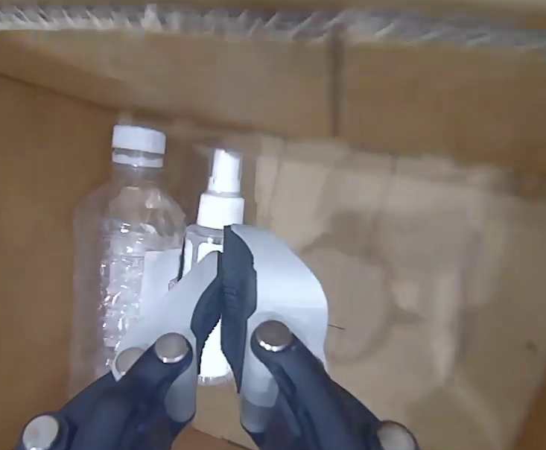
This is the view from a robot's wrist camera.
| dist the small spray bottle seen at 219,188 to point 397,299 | 0.122 m |
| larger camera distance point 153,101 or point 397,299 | point 397,299 |
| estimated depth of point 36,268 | 0.179 m |
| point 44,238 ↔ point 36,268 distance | 0.017 m |
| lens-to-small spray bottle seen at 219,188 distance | 0.194 m |
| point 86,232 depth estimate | 0.203 m |
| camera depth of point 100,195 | 0.205 m |
